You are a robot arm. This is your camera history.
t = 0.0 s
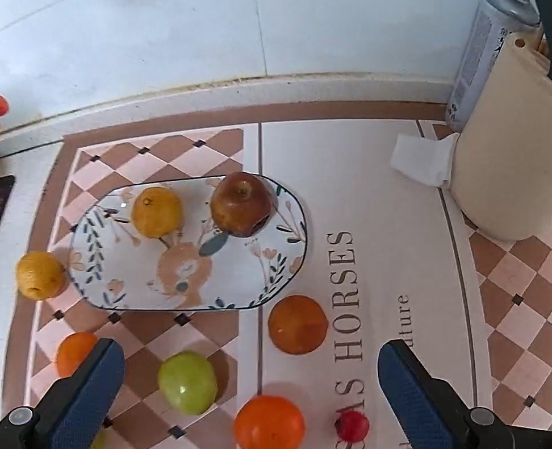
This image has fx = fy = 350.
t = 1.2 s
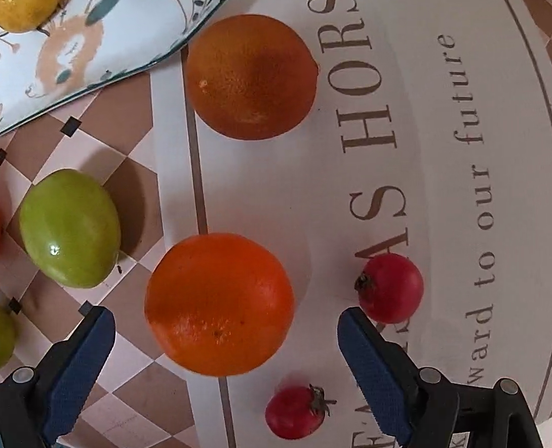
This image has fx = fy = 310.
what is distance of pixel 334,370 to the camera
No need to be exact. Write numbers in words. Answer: One hundred fifty-five millimetres.
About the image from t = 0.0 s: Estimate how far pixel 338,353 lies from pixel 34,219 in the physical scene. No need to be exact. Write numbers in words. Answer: Four hundred sixty-three millimetres.
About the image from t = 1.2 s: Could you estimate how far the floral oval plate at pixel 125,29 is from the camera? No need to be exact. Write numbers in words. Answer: One hundred forty-nine millimetres.
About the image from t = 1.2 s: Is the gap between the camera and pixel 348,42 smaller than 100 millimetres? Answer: No.
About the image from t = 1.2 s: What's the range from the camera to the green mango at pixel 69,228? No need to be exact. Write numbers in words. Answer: One hundred twenty millimetres.
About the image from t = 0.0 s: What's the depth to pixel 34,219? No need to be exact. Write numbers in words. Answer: Four hundred thirty-nine millimetres.
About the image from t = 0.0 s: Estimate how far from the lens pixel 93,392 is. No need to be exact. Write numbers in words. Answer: Eighty-one millimetres.
